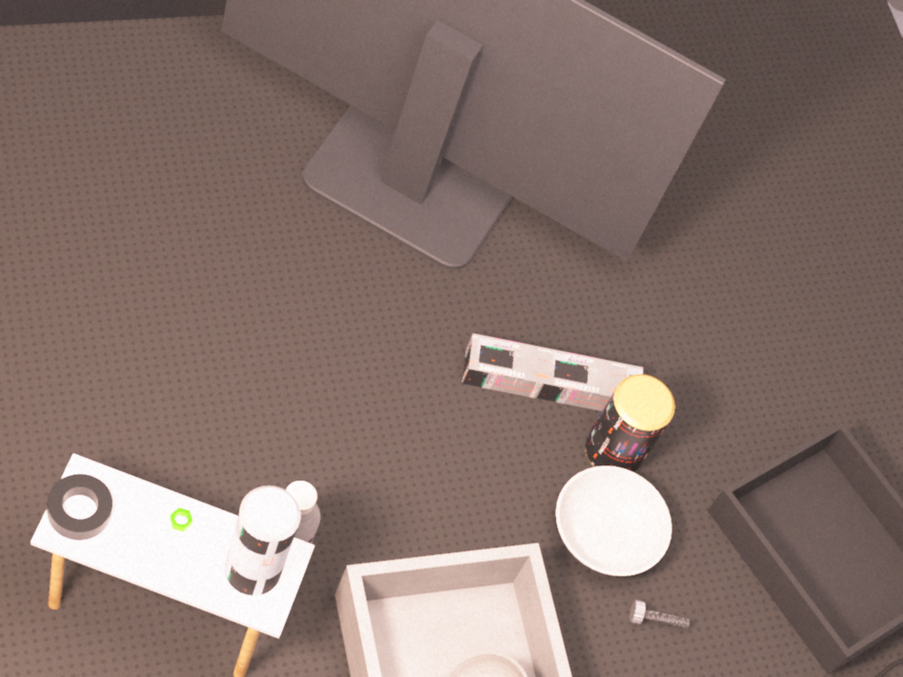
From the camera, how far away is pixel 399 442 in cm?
205.7

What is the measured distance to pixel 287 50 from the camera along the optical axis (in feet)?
7.07

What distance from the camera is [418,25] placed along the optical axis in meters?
2.02

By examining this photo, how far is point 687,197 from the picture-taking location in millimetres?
2304

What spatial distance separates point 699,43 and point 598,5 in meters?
0.14

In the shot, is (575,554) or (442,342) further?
(442,342)

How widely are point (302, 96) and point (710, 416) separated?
606 mm

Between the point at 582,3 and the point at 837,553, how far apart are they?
0.67 metres

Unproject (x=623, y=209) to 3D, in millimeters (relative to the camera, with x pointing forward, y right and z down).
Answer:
(2082, 186, -140)

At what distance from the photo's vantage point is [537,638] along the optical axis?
1.94 metres

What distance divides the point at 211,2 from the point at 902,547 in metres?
1.62

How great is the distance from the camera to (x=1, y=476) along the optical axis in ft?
6.37

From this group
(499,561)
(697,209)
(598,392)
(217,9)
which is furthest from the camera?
(217,9)

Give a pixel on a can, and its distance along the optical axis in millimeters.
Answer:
(261, 540), 1661 millimeters

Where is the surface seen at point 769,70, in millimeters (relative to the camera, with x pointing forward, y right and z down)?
(2433, 404, -339)

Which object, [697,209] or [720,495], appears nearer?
[720,495]

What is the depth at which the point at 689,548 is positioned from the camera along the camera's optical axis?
2.07m

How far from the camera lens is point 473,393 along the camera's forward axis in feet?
6.91
